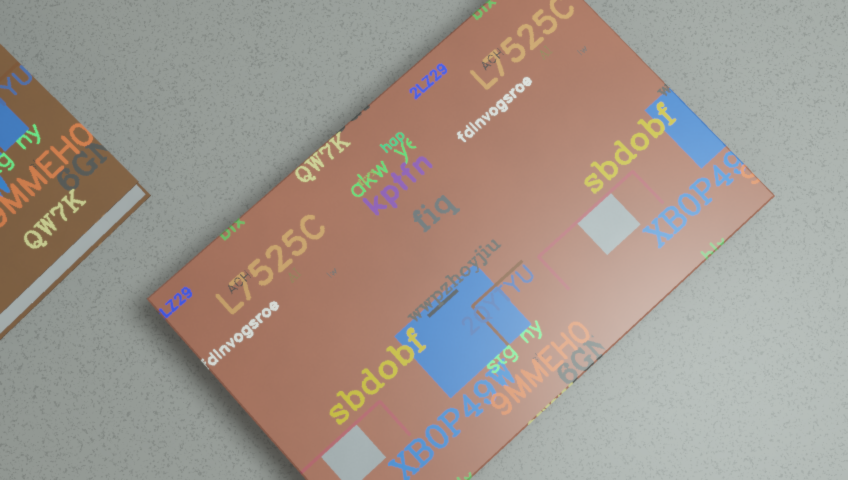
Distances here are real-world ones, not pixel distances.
Measure the straight-line distance from the point at x=66, y=196 to the point at x=655, y=291.
~26.0 cm
Tell me the distance from the viewpoint to the point at x=66, y=196.
~61.4 cm
From where this photo was taken, how far away is the point at x=142, y=324?
~63.3 cm
What's the distance from my viewpoint to the point at x=249, y=399?
~60.2 cm
Depth of the point at x=592, y=229 from the viewer?
~61.5 cm
Could you estimate how far the point at x=475, y=344 is from the camera?
~60.6 cm
Say the depth of the point at x=655, y=291.
~61.0 cm
